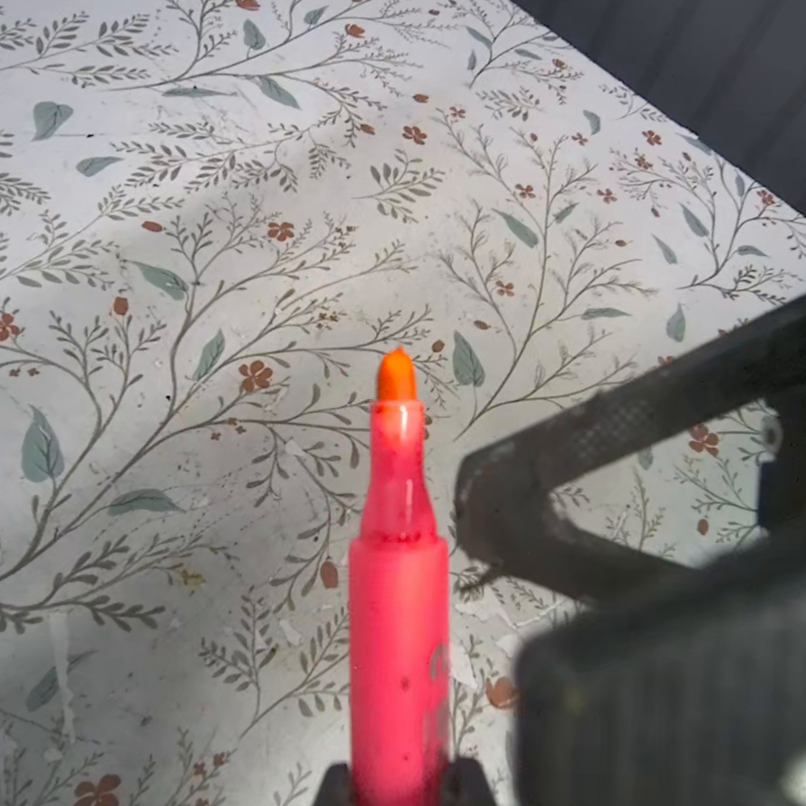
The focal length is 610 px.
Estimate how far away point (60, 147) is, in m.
0.31
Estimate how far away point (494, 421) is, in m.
0.30
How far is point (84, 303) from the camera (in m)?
0.27
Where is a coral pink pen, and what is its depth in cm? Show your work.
Position in the image: (401, 713)
Edges: (351, 670), (447, 670)
Span in pixels = 447 - 351 = 96 px
True span: about 1.4 cm
Distance from the camera = focal length * true span / span in pixels = 610 * 1.4 / 96 = 8.9 cm
